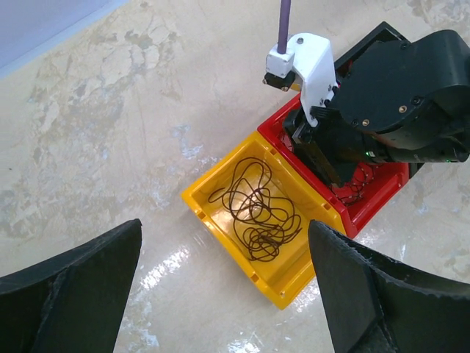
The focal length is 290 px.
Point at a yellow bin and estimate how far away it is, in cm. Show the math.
Pixel: (281, 277)
Edge pixels: (230, 253), (309, 185)
Size in the image = √((309 - 230)² + (253 - 185)²) = 104 px
Actual size ≈ 11.9 cm
Depth = focal length × actual size / size in the image = 290 × 11.9 / 104 = 33.2 cm
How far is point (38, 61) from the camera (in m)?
0.45
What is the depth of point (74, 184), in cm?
40.2
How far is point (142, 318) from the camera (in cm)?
36.2
